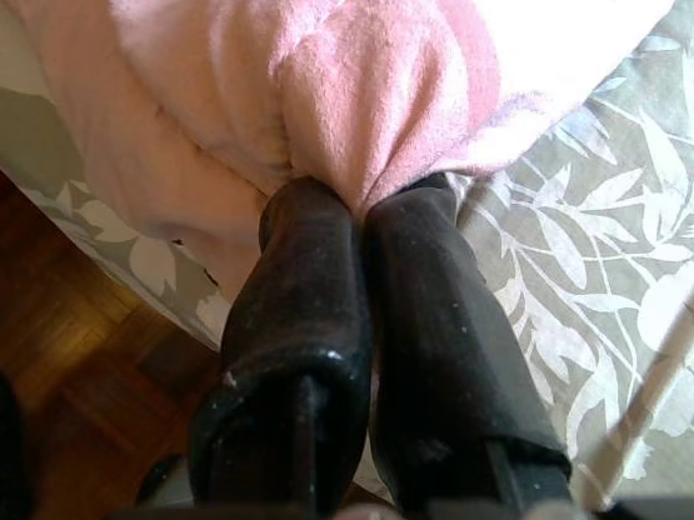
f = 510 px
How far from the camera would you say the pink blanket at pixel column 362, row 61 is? 0.076 m from the camera.
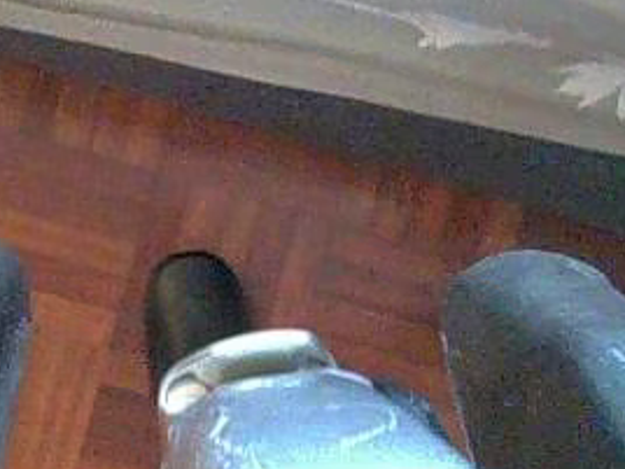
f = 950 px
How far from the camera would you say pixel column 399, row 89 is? 0.370 m from the camera.
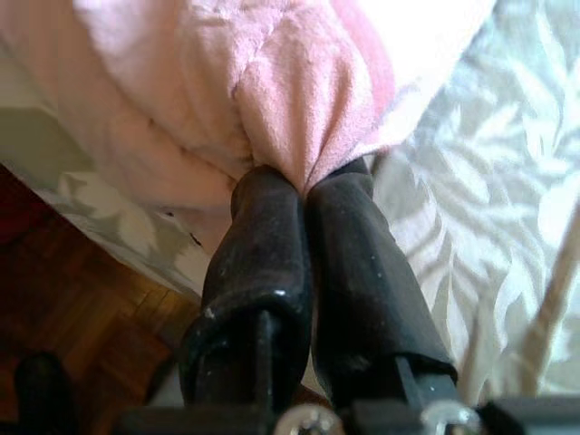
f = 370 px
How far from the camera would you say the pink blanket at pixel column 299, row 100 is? 0.074 m from the camera.
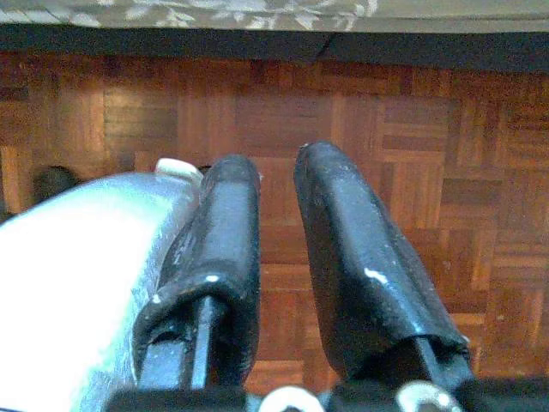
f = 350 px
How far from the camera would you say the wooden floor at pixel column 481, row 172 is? 0.708 m from the camera.
